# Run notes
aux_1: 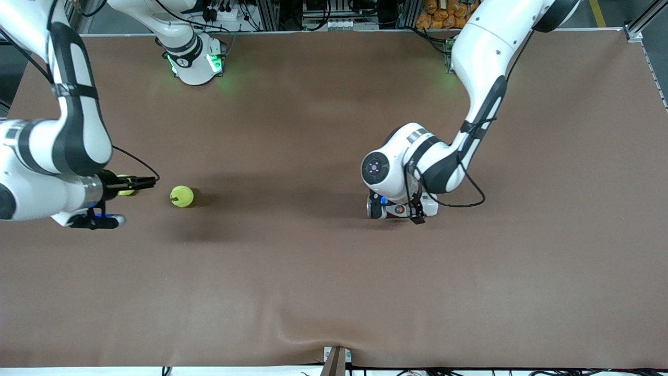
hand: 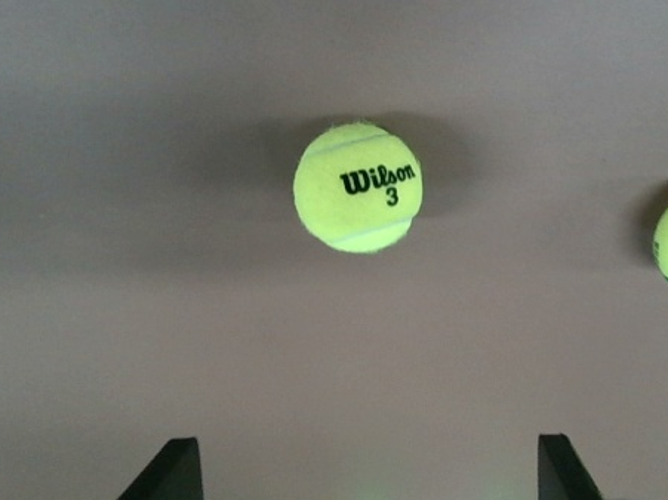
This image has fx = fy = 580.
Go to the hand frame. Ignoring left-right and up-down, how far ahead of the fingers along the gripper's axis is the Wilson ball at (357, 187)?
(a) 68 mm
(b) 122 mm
(b)
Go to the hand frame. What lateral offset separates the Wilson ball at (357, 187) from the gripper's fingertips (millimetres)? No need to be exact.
left by 12 mm
